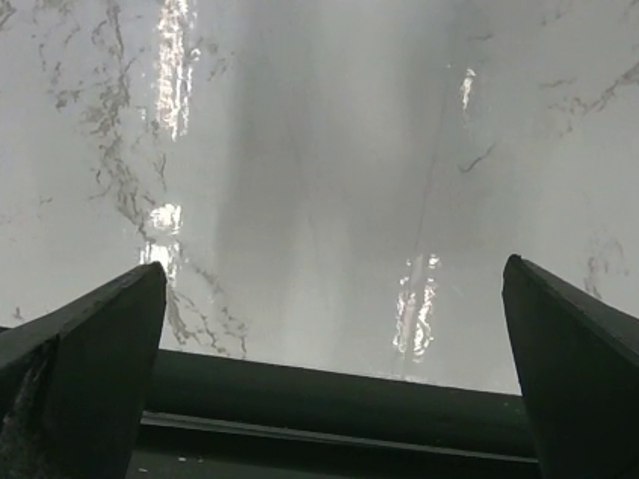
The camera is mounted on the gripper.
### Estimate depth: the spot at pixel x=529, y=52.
~7 inches

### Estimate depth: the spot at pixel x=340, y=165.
~7 inches

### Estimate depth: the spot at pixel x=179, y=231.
~7 inches

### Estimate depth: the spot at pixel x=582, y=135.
~7 inches

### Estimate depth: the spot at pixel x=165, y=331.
~8 inches

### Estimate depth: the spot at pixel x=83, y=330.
~4 inches

